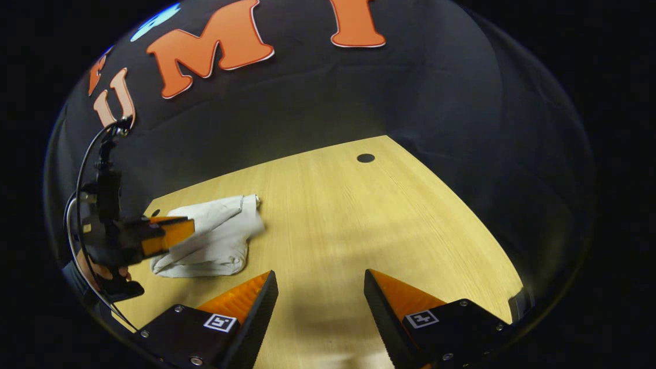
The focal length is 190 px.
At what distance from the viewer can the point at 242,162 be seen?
623 mm

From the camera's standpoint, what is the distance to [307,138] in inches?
24.11

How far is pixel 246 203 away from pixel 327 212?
8.13 inches

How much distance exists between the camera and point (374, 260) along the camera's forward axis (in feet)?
0.945

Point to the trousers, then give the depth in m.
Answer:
(215,236), 0.330 m

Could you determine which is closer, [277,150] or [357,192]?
[357,192]

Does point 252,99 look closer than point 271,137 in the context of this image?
Yes

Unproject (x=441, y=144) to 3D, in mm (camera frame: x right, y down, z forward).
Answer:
(365, -150, 509)

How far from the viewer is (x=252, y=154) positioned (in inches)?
24.02

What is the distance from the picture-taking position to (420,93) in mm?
511

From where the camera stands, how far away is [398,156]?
0.543m

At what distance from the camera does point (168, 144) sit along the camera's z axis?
474 mm

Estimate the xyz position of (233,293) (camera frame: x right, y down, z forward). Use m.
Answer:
(-0.064, 0.085, 0.096)

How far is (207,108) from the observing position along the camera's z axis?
442 millimetres

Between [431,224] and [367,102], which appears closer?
[431,224]

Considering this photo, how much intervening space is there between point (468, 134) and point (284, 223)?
0.568 m

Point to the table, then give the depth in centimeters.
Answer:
[337,213], 39.8 centimeters

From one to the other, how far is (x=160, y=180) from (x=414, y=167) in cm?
96.7

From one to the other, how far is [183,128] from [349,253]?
0.646 meters
